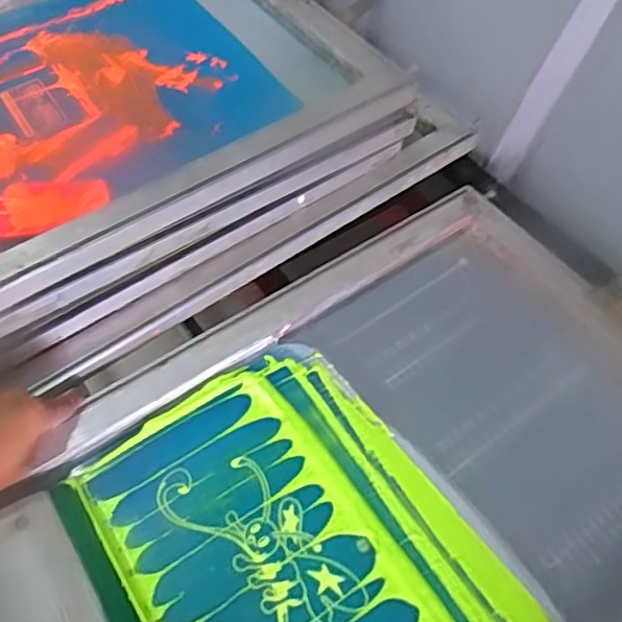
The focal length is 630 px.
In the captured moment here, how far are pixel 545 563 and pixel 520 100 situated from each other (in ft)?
1.62

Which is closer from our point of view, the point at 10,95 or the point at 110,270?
the point at 110,270

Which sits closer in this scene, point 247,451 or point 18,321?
point 18,321

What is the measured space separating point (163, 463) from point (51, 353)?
0.14 m

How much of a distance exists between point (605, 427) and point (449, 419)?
0.468ft

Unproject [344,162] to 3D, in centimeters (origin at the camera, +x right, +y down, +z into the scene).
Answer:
(3.3, -15.5, 64.9)

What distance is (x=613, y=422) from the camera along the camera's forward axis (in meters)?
0.66

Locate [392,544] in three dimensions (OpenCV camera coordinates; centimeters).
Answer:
(6.4, 19.3, 57.2)

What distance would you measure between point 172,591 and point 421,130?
54.9 centimetres

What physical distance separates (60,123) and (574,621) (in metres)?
0.63

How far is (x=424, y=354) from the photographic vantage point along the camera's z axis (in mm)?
683

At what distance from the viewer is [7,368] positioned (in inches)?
21.29

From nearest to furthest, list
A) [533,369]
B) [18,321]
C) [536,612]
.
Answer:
[18,321], [536,612], [533,369]

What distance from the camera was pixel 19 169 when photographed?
0.55 m

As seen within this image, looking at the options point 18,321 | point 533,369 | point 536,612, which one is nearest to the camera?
point 18,321

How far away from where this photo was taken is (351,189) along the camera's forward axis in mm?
702

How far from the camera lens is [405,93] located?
64.2 centimetres

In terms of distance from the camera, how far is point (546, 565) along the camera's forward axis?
1.944ft

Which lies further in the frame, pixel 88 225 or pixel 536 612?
pixel 536 612

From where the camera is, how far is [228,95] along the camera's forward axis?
63.7 cm

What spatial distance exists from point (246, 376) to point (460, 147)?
37.3 cm

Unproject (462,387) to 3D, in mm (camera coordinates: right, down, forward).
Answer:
(145, 72, 669)

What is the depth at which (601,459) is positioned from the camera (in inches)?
25.35
